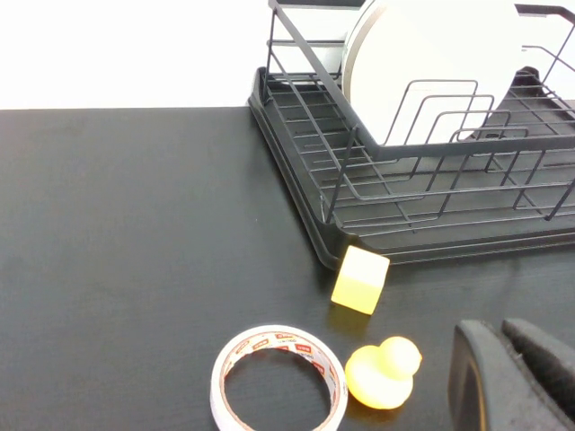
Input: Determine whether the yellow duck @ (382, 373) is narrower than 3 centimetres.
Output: Nope
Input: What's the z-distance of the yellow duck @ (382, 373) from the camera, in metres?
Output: It's about 0.386 metres away.
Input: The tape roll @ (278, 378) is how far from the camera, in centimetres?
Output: It's 40.1 centimetres away.
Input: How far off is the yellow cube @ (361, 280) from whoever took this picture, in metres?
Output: Approximately 0.440 metres.
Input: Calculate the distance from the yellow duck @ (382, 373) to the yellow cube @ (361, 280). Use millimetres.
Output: 81 millimetres or so.
